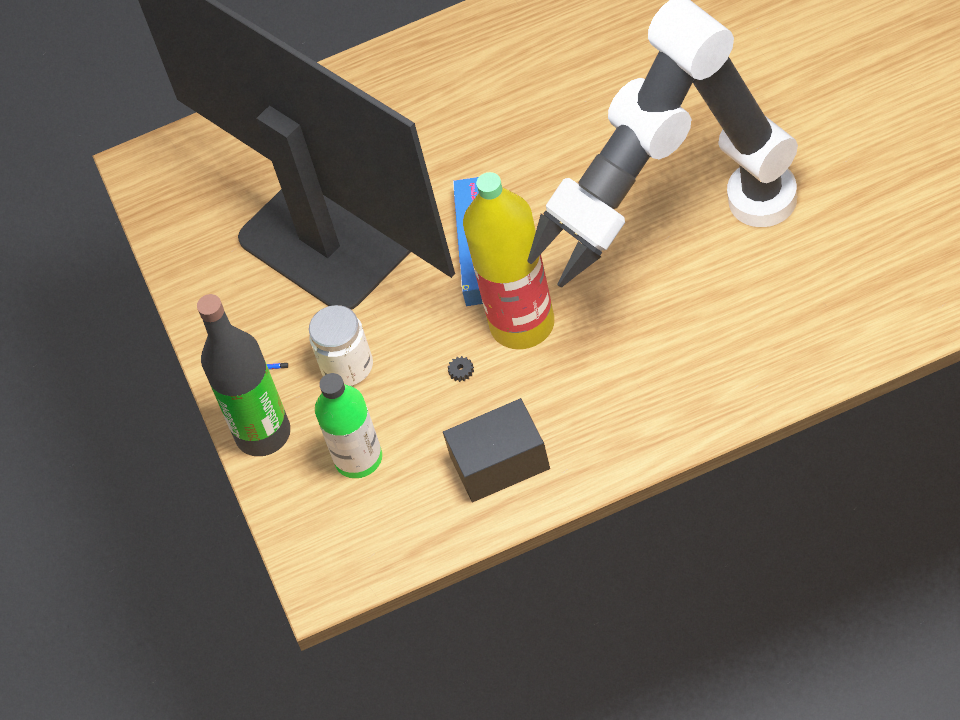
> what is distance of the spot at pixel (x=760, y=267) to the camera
3.35 metres.
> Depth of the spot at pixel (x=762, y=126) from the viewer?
3.23 metres.
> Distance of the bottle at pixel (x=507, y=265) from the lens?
3.18 metres.
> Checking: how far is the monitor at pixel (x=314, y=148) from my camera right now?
3.27 metres.
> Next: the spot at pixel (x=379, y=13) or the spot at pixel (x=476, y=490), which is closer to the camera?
The spot at pixel (x=476, y=490).
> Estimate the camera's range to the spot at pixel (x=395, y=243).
3.45 metres.
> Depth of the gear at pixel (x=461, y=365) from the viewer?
3.33 metres.
